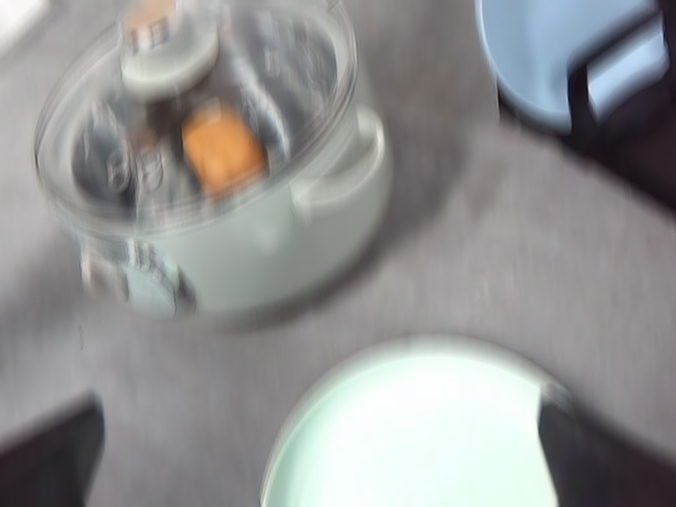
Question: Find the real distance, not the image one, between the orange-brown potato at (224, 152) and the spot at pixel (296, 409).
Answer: ~19.1 cm.

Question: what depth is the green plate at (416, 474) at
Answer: ~35.7 cm.

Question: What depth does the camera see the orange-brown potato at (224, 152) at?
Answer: ~43.8 cm.

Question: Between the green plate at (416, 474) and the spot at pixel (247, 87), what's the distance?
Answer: ~33.9 cm.

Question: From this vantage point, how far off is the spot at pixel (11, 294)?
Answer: ~55.0 cm.

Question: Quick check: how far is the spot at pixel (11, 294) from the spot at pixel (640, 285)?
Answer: ~52.6 cm.

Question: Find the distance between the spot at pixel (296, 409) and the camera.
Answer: ~41.0 cm.

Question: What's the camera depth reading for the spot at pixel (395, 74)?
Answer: ~58.8 cm.

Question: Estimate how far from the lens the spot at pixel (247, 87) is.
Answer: ~51.3 cm.

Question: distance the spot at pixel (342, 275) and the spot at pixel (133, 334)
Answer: ~18.0 cm.

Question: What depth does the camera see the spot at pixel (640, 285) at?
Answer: ~39.9 cm.

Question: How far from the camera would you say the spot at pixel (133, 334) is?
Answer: ~48.6 cm.

